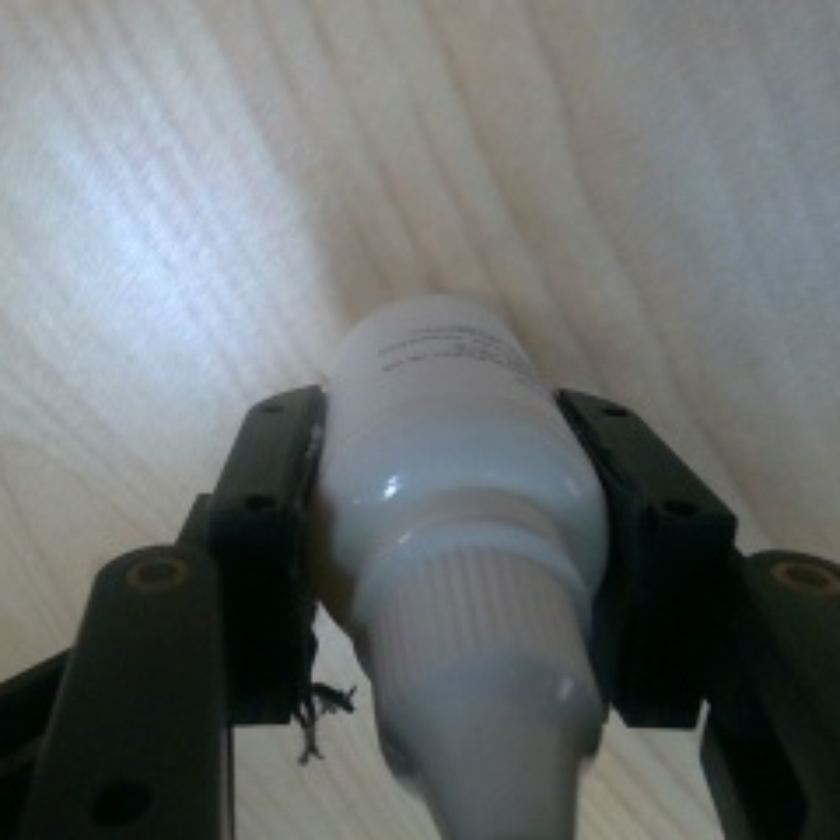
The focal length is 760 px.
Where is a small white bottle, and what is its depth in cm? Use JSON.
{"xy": [460, 516], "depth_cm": 7.1}
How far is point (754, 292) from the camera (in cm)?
12.7
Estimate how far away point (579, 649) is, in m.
0.065
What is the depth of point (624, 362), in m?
0.132
